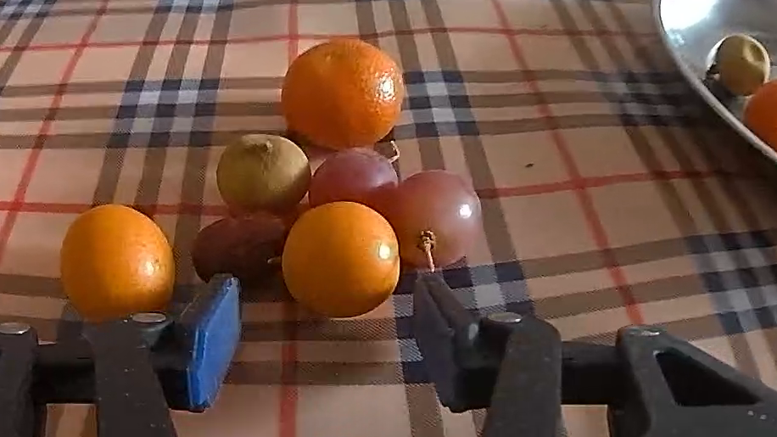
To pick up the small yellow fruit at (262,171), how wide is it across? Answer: 2.8 cm.
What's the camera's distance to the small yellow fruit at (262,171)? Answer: 18.6 cm.
